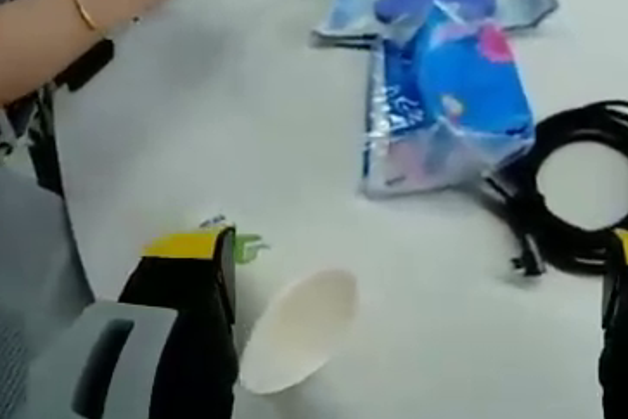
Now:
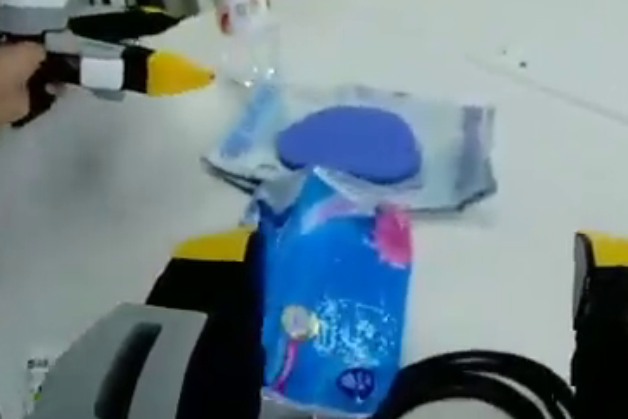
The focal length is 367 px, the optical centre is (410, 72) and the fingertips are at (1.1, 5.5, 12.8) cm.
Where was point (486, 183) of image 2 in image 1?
[551, 3]
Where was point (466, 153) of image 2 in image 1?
out of view
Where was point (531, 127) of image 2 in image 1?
out of view
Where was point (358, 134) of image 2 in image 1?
out of view
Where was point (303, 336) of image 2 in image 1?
[461, 113]
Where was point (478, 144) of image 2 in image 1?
out of view
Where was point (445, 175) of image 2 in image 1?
[517, 8]
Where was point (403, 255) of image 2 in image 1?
[508, 56]
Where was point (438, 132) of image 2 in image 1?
out of view
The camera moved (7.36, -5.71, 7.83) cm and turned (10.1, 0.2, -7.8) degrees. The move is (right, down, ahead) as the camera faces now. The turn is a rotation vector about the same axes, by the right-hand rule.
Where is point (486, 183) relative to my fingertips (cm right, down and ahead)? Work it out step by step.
Match in image 1: (551, 3)
Lens distortion: too large to triangulate
Estimated depth ≈ 20.7 cm
Right of the camera ≈ 4.5 cm
Down from the camera ≈ 6.6 cm
From the fingertips = (right, down, depth) − fingertips = (4.5, 6.6, 20.7) − (1.1, 5.5, 12.8) = (3.4, 1.1, 7.9) cm
Between the fingers? no
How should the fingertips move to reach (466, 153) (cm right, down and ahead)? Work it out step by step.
Match in image 1: out of view, so can't triangulate
Estimated depth ≈ 24.6 cm
Right of the camera = (x − centre x) × depth ÷ focal length = (466 − 410) × 24.6 ÷ 367 = 3.8 cm
Down from the camera = (y − centre y) × depth ÷ focal length = (153 − 72) × 24.6 ÷ 367 = 5.4 cm
From the fingertips = (right, down, depth) − fingertips = (3.8, 5.4, 24.6) − (1.1, 5.5, 12.8) = (2.7, -0.1, 11.8) cm
Between the fingers? no
